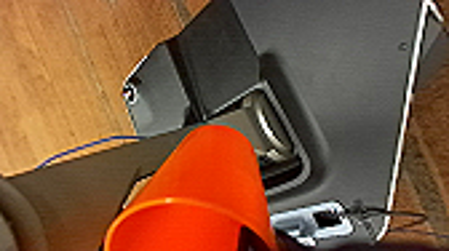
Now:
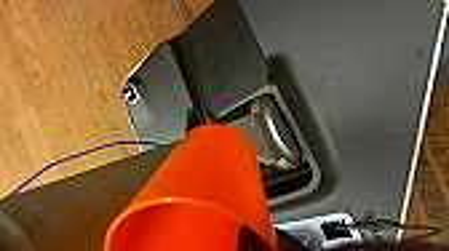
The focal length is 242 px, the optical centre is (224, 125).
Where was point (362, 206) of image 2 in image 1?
[351, 196]
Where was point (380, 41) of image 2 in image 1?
[364, 37]
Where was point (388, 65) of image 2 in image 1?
[372, 59]
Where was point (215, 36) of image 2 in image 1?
[210, 36]
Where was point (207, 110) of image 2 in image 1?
[204, 108]
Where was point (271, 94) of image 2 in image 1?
[262, 90]
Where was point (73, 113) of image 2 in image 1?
[77, 115]
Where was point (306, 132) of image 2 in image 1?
[297, 127]
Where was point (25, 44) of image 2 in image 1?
[29, 48]
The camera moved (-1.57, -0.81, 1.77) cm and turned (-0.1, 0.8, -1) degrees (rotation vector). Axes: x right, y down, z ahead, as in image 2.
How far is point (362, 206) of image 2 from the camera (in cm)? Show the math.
Match in image 1: (351, 196)
Lens distortion: small
Corrected for the turn = (351, 196) rotated by (0.1, -0.8, 1) degrees = (345, 197)
Shift in x = 345 − 362 = -17 px
Pixels from centre = 345 − 224 = 121 px
Depth = (focal length × move right − pixels from centre × move ahead) ÷ shift = (242 × (-1.57) − 121 × 1.77) ÷ (-17) = (-379.94 − 214.17) ÷ (-17) = -594.11 ÷ (-17) = 34.9 cm
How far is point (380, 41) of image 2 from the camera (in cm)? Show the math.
Match in image 1: (364, 37)
Lens distortion: small
Corrected for the turn = (364, 37) rotated by (0.1, -0.8, 1) degrees = (361, 40)
Shift in x = 361 − 380 = -19 px
Pixels from centre = 361 − 224 = 137 px
Depth = (focal length × move right − pixels from centre × move ahead) ÷ shift = (242 × (-1.57) − 137 × 1.77) ÷ (-19) = (-379.94 − 242.49) ÷ (-19) = -622.43 ÷ (-19) = 32.8 cm
